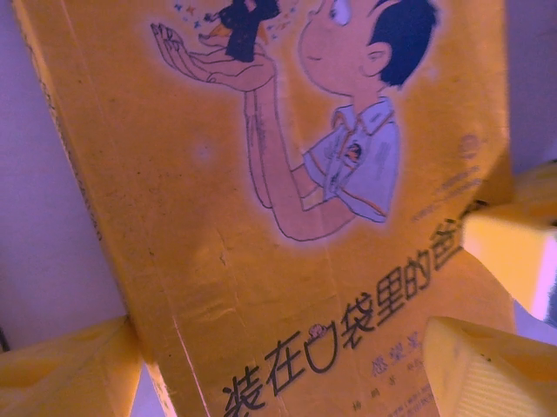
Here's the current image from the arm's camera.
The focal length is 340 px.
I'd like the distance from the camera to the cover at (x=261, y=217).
9.6cm
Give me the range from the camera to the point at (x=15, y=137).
8.6cm
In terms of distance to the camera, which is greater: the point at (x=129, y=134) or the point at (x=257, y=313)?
the point at (x=257, y=313)
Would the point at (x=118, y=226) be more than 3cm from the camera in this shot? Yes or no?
yes
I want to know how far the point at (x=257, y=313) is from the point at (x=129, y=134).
5.9cm
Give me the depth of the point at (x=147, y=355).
9.2cm
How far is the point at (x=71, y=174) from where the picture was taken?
9.2cm
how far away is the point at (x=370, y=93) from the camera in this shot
10.6cm
